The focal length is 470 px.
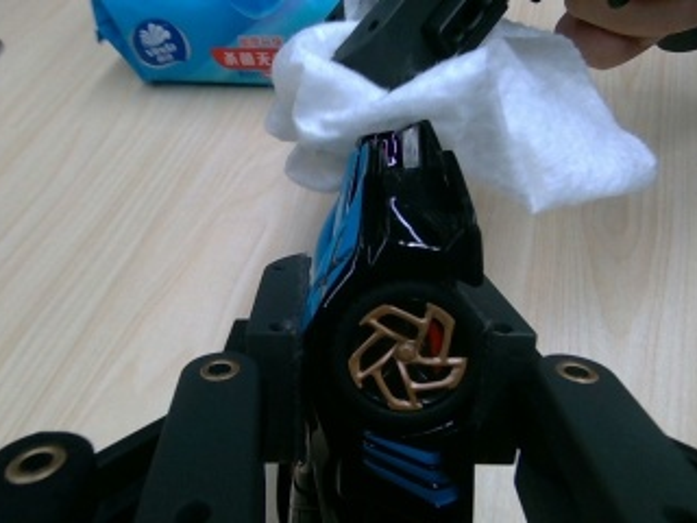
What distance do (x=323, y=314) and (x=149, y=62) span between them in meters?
0.264

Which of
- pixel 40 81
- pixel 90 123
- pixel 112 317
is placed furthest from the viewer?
pixel 40 81

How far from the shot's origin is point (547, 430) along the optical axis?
0.216ft

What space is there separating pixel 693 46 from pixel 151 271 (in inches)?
9.36

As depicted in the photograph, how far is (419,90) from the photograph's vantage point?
97mm

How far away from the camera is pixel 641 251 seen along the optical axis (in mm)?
212

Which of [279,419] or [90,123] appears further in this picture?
[90,123]

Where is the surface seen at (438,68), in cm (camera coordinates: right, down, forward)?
(1.8, -4.0, 9.8)

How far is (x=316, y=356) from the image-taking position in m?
0.079

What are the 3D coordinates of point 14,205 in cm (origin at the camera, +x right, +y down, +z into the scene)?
(-18.7, -3.1, 25.4)

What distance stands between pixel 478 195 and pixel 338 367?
0.584 ft

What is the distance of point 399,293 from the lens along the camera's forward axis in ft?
0.254

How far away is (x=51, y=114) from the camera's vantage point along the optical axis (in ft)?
0.968

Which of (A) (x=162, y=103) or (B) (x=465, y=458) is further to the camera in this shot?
(A) (x=162, y=103)

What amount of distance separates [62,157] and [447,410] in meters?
0.283

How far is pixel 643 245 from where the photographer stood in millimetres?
214

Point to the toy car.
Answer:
(388,295)

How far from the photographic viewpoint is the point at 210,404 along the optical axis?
0.063m
